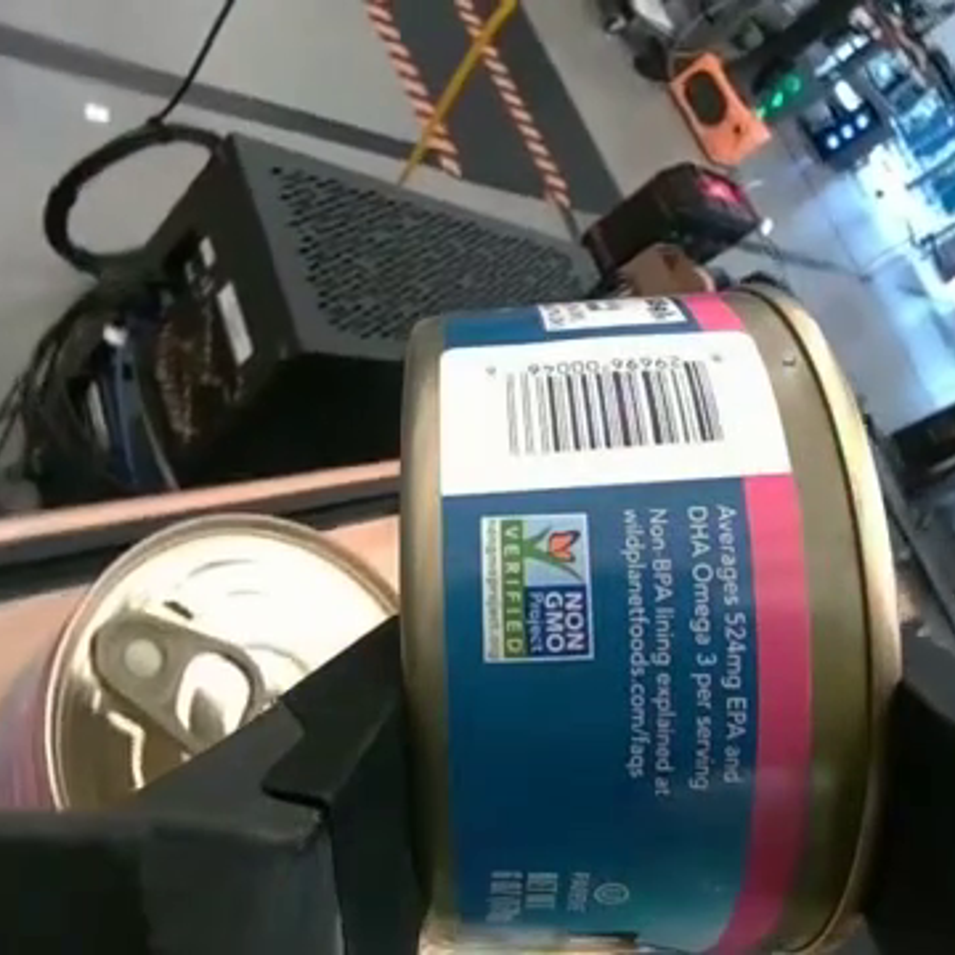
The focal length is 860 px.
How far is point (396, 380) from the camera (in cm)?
86.8
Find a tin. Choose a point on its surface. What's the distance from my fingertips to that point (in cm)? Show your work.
Where the fingertips would meet: at (615, 635), depth ≈ 11.0 cm
Tin: at (648, 582), depth ≈ 7.8 cm
Forward = object depth - fingertip depth = 7.8 - 11.0 = -3.2 cm
Right of the fingertips ≈ 0.0 cm
Down from the fingertips ≈ -1.0 cm
Distance = √(forward² + right² + down²) = √((-3.2)² + 0.0² + (-1.0)²) = 3.4 cm
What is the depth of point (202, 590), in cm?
16.3
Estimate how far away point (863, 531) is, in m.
0.08
